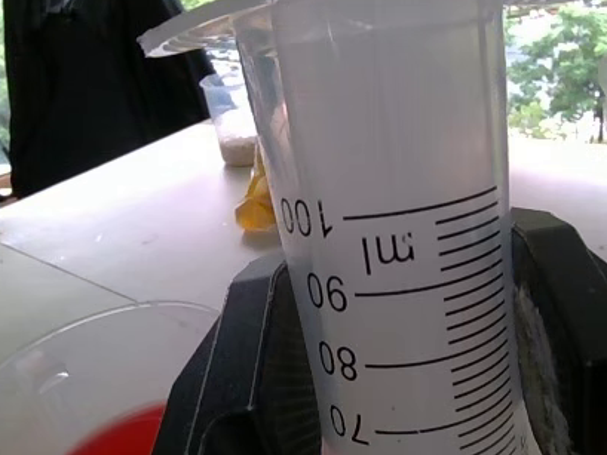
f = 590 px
extra depth of pixel (49, 424) over the syringe located at (394, 292) ... 14.1 cm
pixel (349, 439) distance from viewpoint ... 8.6 cm
pixel (248, 212) or pixel (337, 258) farther away ... pixel (248, 212)
pixel (500, 166) depth ... 7.5 cm
camera-to-pixel (471, 31) distance ... 6.9 cm
